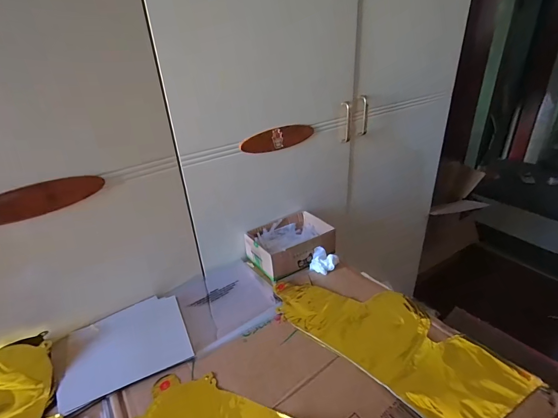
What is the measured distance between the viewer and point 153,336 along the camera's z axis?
0.57 m

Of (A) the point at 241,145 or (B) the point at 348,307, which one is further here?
(A) the point at 241,145

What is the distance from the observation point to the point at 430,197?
1.28 metres

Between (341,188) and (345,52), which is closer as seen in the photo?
(345,52)

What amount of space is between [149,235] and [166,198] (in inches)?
3.35

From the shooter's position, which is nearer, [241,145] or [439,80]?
[241,145]

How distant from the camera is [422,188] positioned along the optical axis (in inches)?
51.20

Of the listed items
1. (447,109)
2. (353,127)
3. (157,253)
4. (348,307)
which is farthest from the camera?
(447,109)

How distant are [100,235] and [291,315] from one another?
39.7cm

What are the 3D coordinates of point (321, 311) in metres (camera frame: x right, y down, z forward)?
(0.082, 0.198, 0.605)

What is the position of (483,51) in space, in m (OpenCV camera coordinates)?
(1.330, -1.027, 2.059)

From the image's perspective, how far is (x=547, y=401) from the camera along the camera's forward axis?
450mm

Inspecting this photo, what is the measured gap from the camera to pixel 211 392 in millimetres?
479

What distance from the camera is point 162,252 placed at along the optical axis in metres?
0.68

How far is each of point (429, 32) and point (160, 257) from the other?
1.16 m

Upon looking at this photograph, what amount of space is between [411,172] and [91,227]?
1.17m

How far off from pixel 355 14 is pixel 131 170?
594 mm

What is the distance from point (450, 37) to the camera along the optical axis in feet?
3.48

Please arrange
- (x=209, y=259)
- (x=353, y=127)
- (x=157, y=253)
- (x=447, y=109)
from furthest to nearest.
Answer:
(x=447, y=109) → (x=353, y=127) → (x=209, y=259) → (x=157, y=253)

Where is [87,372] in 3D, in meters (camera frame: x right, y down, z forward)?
(-0.311, 0.266, 0.514)

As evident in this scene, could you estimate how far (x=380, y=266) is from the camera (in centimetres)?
140.1

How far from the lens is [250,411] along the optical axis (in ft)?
1.47

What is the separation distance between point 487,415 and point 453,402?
0.04 meters
